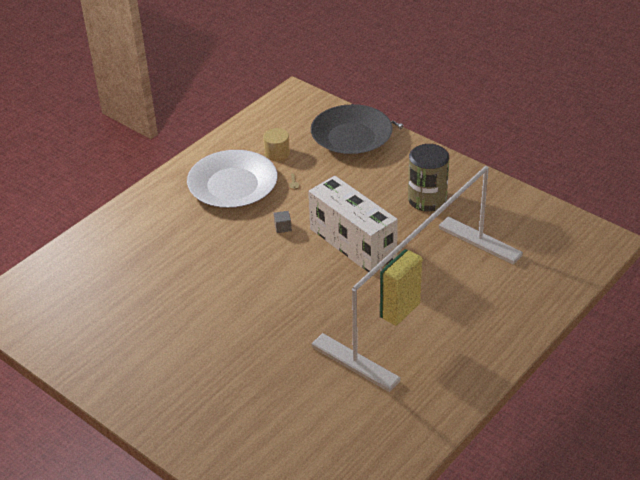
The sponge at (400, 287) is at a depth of 1.82 m.
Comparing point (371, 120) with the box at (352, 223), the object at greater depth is point (371, 120).
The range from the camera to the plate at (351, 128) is 2.35 m.
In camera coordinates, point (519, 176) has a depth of 3.43 m.
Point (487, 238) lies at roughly 2.08 m from the camera.
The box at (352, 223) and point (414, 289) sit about 0.20 m from each other.
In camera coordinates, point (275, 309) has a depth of 1.98 m.
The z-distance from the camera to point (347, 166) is 2.27 m.
